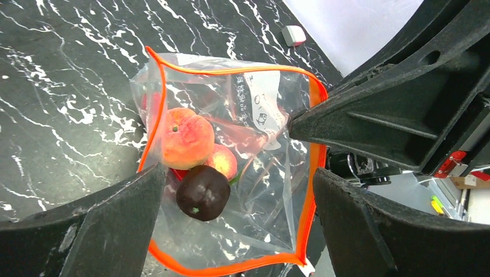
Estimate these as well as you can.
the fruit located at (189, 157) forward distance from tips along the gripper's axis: 9 cm
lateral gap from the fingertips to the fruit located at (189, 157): 6 cm left
